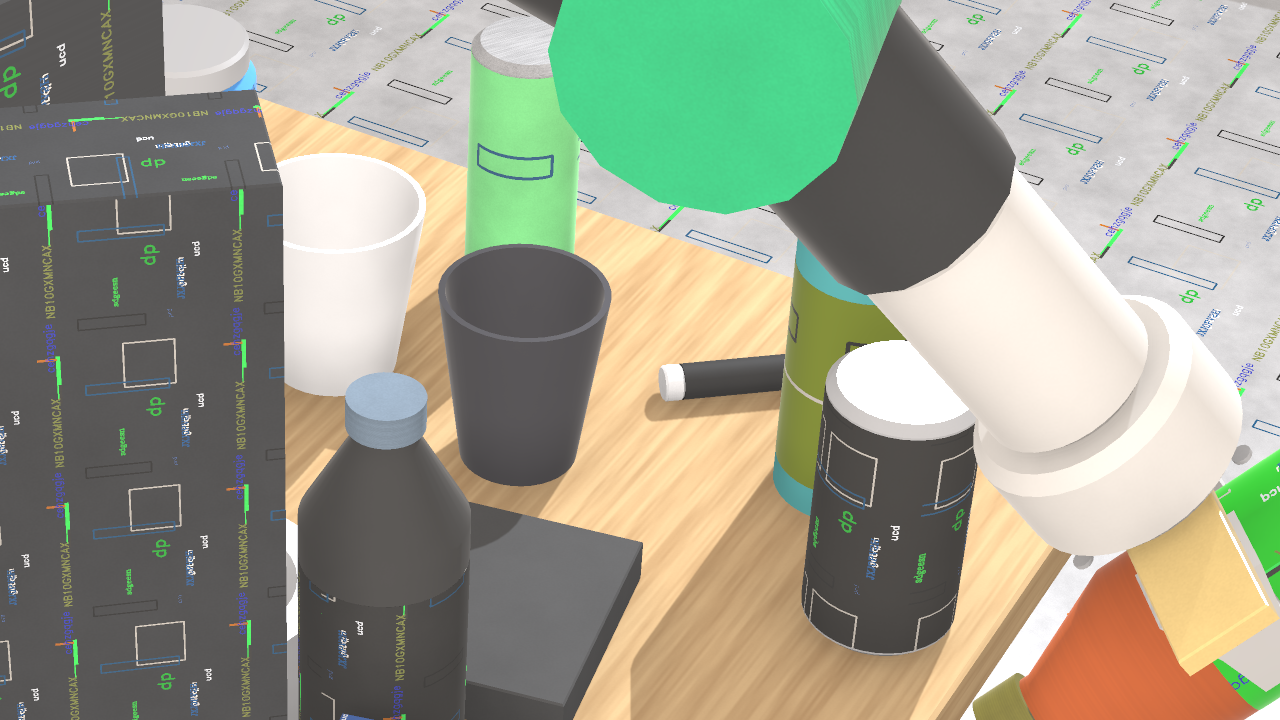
[request] Depth reading at pixel (x=1152, y=210) (m)? Number only.
[reply] 2.95
[request] Please report the distance between the lens and pixel (x=480, y=441). Measure in m. Number only.
[reply] 1.40
[request] How far is the cup seen at (x=346, y=286) beyond pixel (x=120, y=687) as seen from the camera (m)? Number only.
[reply] 0.31
[request] what depth is the can seen at (x=518, y=142) at
Measure in m. Number only.
[reply] 1.47
[request] please estimate depth for the box seen at (x=540, y=612)
Measure in m. Number only.
[reply] 1.31
[request] quick q: the marker seen at (x=721, y=377) under 0.6 m from the cam? (Y/N)
[reply] N.
[request] From the camera, how far is pixel (x=313, y=361) (m)? Number only.
[reply] 1.44
[request] is the camera less than 0.64 m away from pixel (x=271, y=207)
(Y/N)
[reply] N.
